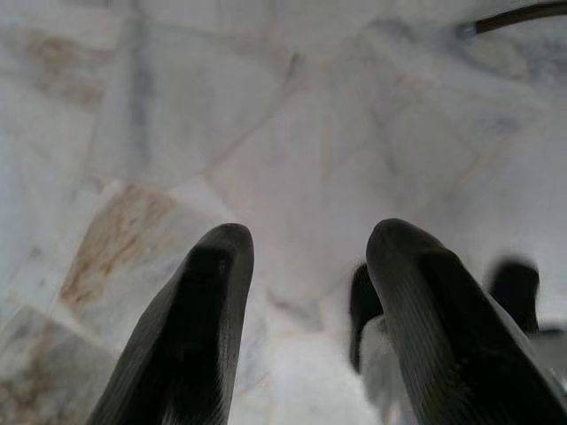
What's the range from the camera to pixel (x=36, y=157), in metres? 0.774 metres.
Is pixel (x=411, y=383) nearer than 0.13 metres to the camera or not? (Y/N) Y.
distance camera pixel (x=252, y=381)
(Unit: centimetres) 67.9 centimetres.
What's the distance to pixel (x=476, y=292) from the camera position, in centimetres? 6.5 centimetres.
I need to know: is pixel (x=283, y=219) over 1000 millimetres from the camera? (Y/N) N.
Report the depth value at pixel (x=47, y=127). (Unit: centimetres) 79.0 centimetres.
